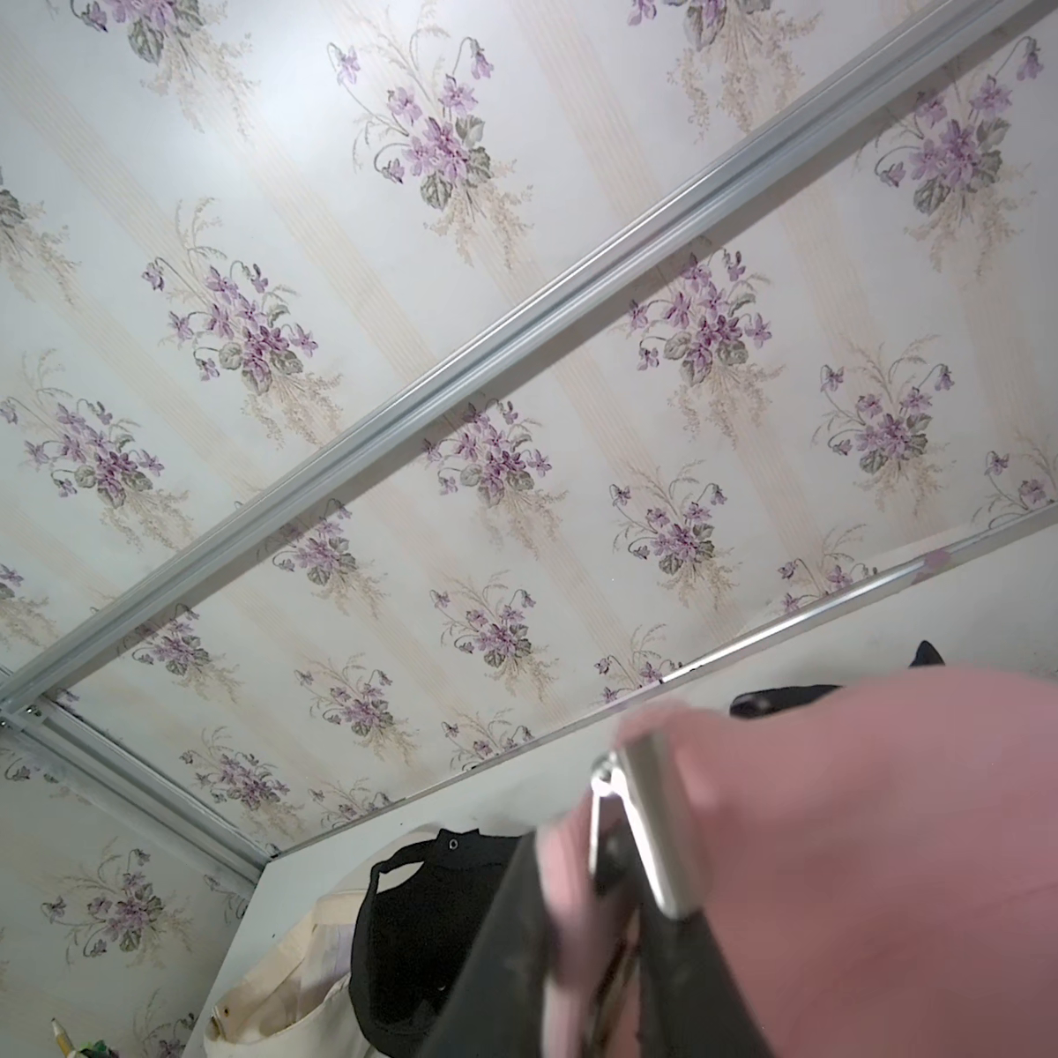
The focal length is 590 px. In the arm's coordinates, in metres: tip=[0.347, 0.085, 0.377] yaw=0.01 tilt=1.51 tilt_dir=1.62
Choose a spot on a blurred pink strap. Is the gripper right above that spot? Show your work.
Blurred pink strap: pixel (570, 880)
Spot straight below the gripper: (587, 863)
Gap right in the picture ~ 0.005 m (measured in the arm's xy plane; from this camera angle, the point appears left of the landing spot)
Gap up in the picture ~ -0.009 m
Picture right, in the arm's axes = (cos(yaw), sin(yaw)) = (cos(0.01), sin(0.01)) = (1.000, 0.010)
Picture up, in the arm's axes = (-sin(yaw), cos(yaw)) = (-0.010, 1.000)
Move = gap right * picture right + gap up * picture up = 0.005 * (1.000, 0.010) + (-0.009) * (-0.010, 1.000) = (0.005, -0.009) m
Goal = tip + move = (0.347, 0.085) + (0.005, -0.009) = (0.352, 0.076) m
Distance to move = sqrt(0.005**2 + (-0.009)**2) = 0.010 m
Lined up (within 0.02 m)? 0.010 < 0.02, so yes
